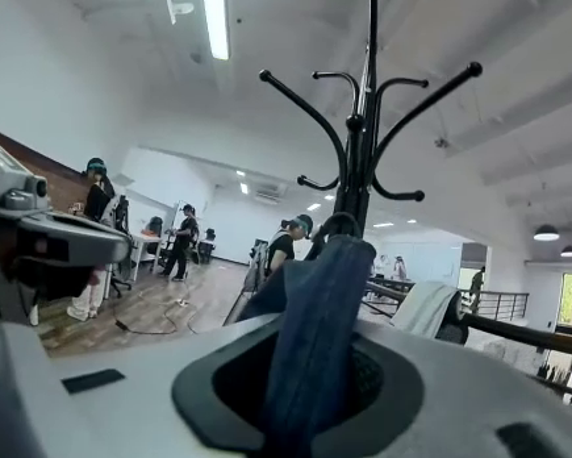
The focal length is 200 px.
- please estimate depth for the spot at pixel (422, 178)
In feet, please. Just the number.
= 10.2
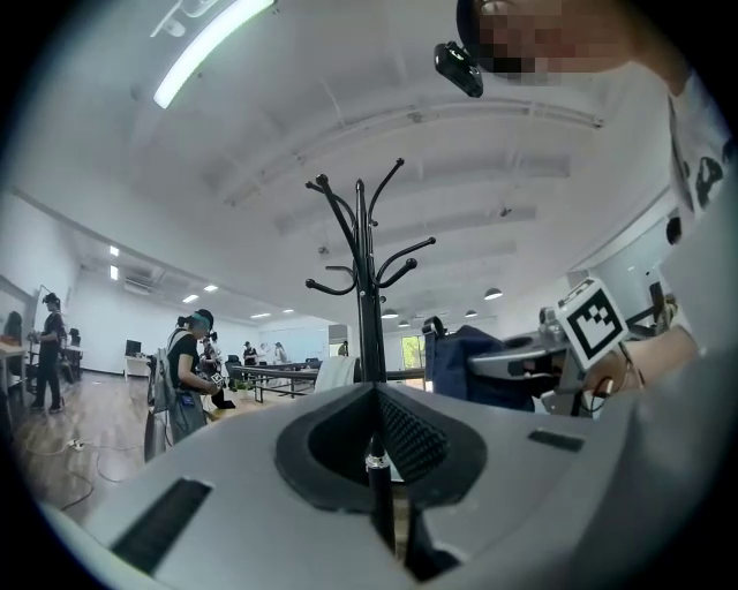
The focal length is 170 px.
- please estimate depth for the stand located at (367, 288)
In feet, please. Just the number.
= 1.2
